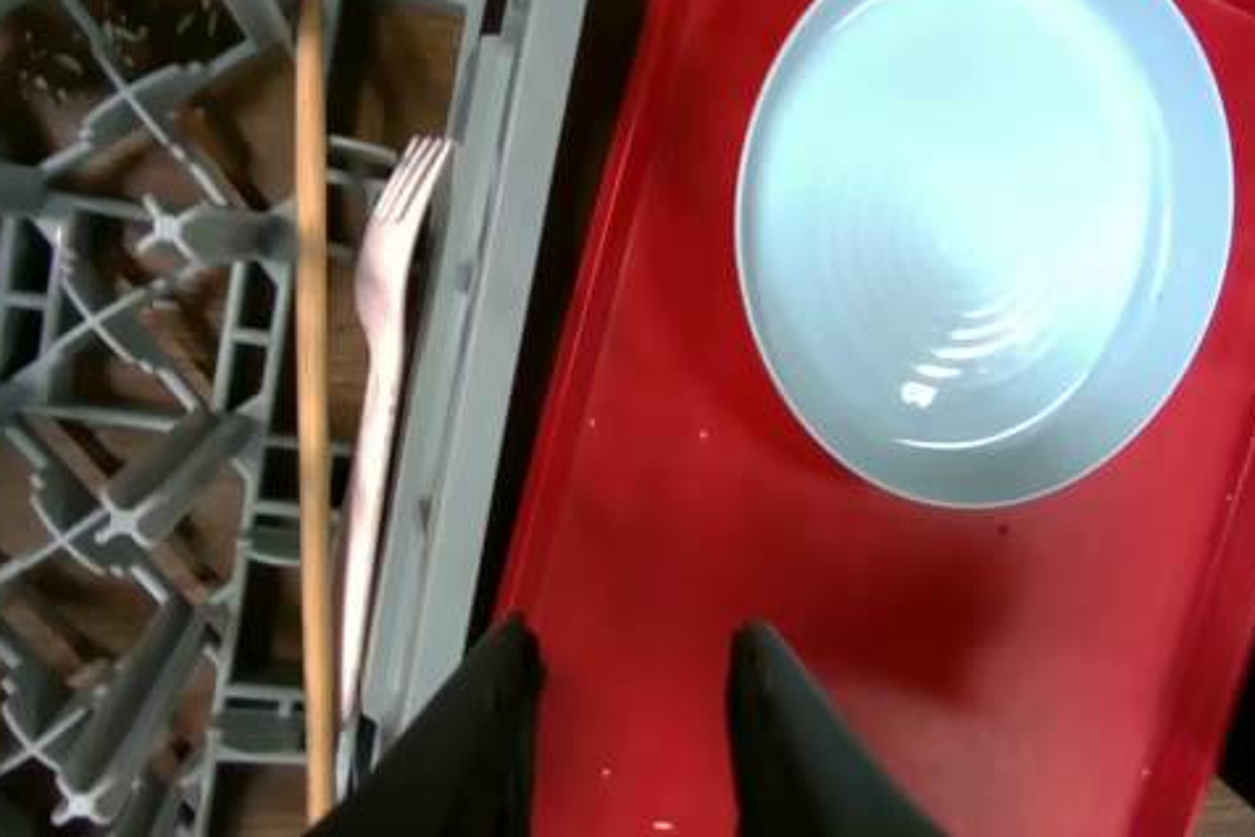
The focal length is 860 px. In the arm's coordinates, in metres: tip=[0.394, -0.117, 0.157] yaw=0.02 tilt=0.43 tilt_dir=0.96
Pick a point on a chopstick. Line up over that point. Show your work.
Chopstick: pixel (311, 77)
Where the gripper would land: (485, 418)
Gap right in the image ≈ -0.043 m
Gap up in the image ≈ 0.088 m
Image right, in the arm's axes = (cos(yaw), sin(yaw)) = (cos(0.02), sin(0.02)) = (1.000, 0.020)
Image up, in the arm's axes = (-sin(yaw), cos(yaw)) = (-0.020, 1.000)
Move = gap right × image right + gap up × image up = -0.043 × (1.000, 0.020) + 0.088 × (-0.020, 1.000) = (-0.045, 0.087) m
New position = tip + move = (0.394, -0.117) + (-0.045, 0.087) = (0.349, -0.030) m
Distance to move = √((-0.045)² + 0.087²) = 0.098 m
Already lined up (within 0.02 m)? 0.098 ≥ 0.02, so no
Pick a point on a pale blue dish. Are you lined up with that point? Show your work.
Pale blue dish: pixel (985, 182)
Where the gripper would land: (485, 418)
Gap right in the image ≈ 0.165 m
Gap up in the image ≈ 0.075 m
Image right, in the arm's axes = (cos(yaw), sin(yaw)) = (cos(0.02), sin(0.02)) = (1.000, 0.020)
Image up, in the arm's axes = (-sin(yaw), cos(yaw)) = (-0.020, 1.000)
Move = gap right × image right + gap up × image up = 0.165 × (1.000, 0.020) + 0.075 × (-0.020, 1.000) = (0.164, 0.078) m
New position = tip + move = (0.394, -0.117) + (0.164, 0.078) = (0.558, -0.039) m
Distance to move = √(0.164² + 0.078²) = 0.182 m
Lined up (within 0.02 m)? 0.182 ≥ 0.02, so no
